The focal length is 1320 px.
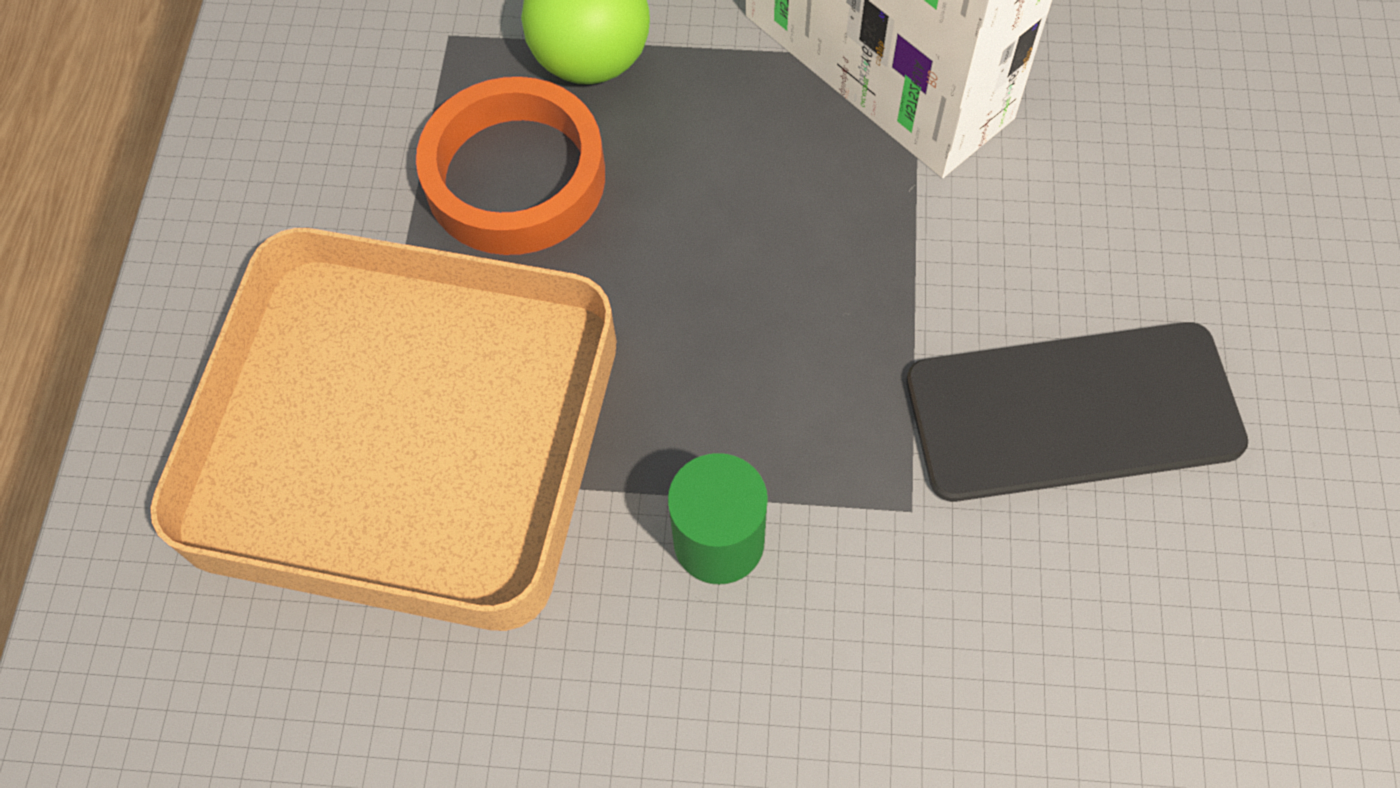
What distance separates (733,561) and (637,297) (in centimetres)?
16.2

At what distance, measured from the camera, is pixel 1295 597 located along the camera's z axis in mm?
603

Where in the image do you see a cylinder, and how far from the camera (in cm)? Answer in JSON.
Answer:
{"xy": [718, 518], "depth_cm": 56.7}

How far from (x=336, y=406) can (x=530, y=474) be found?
10.5 cm

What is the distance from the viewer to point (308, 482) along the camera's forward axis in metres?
0.634

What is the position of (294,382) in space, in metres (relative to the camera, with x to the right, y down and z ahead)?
(-0.202, -0.006, 0.658)

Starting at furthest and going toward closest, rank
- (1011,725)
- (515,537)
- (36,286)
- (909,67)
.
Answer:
(36,286)
(909,67)
(515,537)
(1011,725)

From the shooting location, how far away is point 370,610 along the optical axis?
24.03 inches

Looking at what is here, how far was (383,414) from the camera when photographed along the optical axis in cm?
64.9

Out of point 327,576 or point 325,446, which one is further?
point 325,446

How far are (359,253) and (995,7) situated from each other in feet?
1.086

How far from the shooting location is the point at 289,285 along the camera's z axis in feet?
2.236

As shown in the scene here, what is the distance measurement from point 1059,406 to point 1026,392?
0.66 inches

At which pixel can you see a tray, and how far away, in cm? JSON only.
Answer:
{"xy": [392, 428], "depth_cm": 64.6}

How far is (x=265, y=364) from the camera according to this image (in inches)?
26.07

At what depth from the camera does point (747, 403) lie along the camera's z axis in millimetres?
650

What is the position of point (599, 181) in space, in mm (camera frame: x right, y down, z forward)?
(-53, -112, 692)

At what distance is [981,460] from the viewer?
0.626 metres

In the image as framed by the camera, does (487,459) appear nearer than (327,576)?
No
